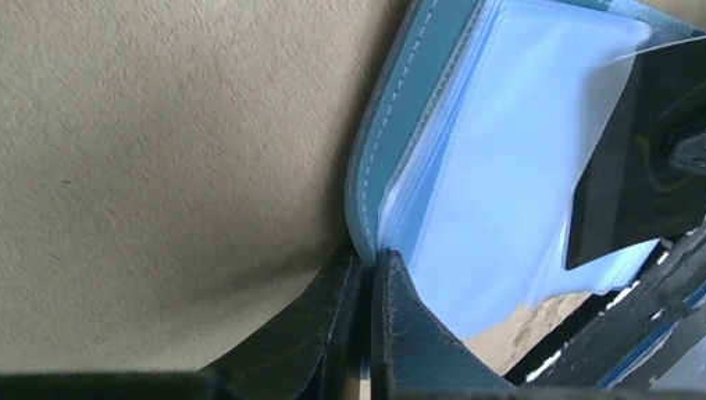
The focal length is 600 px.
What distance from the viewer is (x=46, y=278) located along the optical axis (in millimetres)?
117

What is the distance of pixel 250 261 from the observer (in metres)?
0.139

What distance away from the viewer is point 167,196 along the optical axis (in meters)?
0.118

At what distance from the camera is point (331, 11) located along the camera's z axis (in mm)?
111

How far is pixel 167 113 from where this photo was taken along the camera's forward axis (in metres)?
0.108

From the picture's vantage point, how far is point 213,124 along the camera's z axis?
0.114 metres

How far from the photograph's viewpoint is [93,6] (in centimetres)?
9.3

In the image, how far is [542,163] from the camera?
0.156 metres

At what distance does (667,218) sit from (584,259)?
30 millimetres

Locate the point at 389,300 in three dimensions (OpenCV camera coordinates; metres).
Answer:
(0.007, 0.017, 0.105)

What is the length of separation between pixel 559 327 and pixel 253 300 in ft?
0.482

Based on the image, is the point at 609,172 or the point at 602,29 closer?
the point at 602,29

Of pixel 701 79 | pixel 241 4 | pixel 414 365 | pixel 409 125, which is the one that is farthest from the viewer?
pixel 701 79

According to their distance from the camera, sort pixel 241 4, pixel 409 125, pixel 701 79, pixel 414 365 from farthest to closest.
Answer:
pixel 701 79, pixel 409 125, pixel 241 4, pixel 414 365

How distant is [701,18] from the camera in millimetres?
170

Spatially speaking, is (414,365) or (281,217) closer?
(414,365)

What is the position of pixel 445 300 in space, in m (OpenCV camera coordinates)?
(0.026, 0.028, 0.165)

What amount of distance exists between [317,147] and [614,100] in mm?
86

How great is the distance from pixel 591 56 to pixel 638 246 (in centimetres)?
9.5

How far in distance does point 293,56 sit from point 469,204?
6.1 centimetres

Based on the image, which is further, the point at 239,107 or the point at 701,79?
the point at 701,79

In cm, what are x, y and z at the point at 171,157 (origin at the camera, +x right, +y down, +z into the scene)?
(-3.4, -0.8, 11.4)

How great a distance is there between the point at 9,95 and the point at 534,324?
19.3 centimetres
